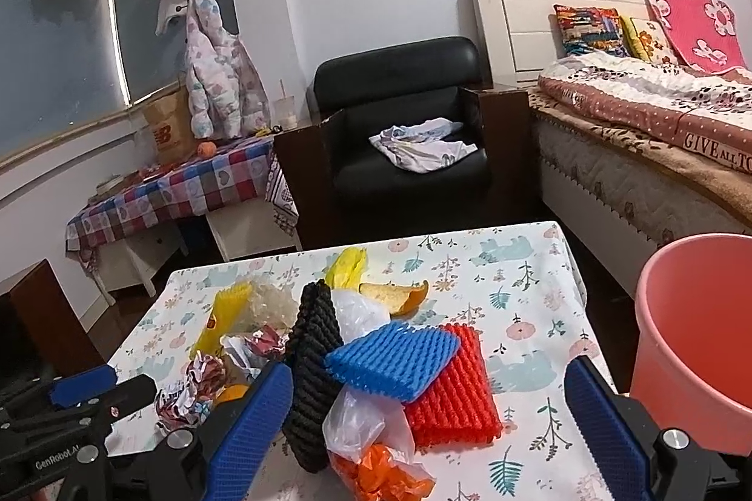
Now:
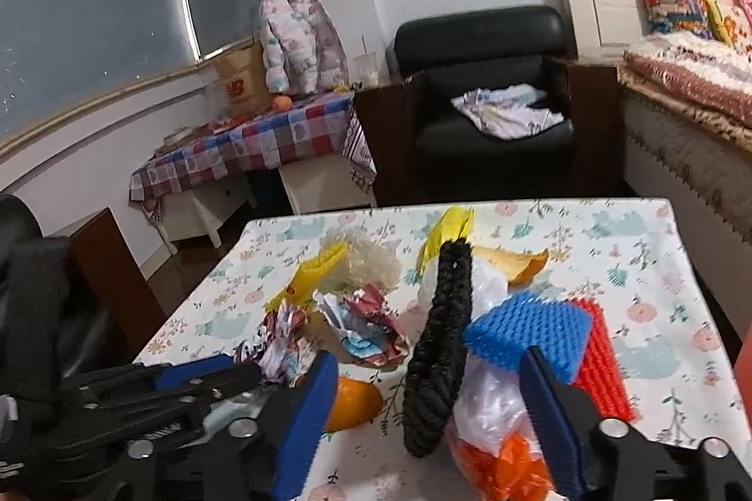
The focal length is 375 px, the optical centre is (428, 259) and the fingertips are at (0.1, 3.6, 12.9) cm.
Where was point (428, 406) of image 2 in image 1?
[299, 426]
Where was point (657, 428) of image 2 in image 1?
[531, 436]
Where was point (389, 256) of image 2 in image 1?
[288, 298]
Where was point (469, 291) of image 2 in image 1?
[326, 324]
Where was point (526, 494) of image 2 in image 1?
[399, 498]
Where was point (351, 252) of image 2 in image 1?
[254, 296]
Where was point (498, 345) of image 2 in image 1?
[352, 369]
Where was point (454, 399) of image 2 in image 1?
[324, 418]
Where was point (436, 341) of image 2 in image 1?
[294, 370]
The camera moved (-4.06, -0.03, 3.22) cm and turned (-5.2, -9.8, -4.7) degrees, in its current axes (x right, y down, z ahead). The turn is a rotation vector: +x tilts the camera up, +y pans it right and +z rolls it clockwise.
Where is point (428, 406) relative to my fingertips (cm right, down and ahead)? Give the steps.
In image 1: (299, 426)
Lens distortion: too large to triangulate
Depth ≈ 14.5 cm
Right of the camera ≈ 0.0 cm
Down from the camera ≈ 6.0 cm
From the fingertips = (right, down, depth) - fingertips = (0.0, 6.0, 14.5) - (0.1, 3.6, 12.9) = (-0.1, 2.4, 1.6) cm
Would closing now pinch that exact spot? no
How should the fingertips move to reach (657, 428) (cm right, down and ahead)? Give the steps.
In image 1: (531, 436)
Lens distortion: too large to triangulate
Depth ≈ 16.6 cm
Right of the camera ≈ 12.9 cm
Down from the camera ≈ 9.6 cm
From the fingertips = (right, down, depth) - fingertips = (12.9, 9.6, 16.6) - (0.1, 3.6, 12.9) = (12.8, 6.0, 3.7) cm
Would closing now pinch that exact spot? no
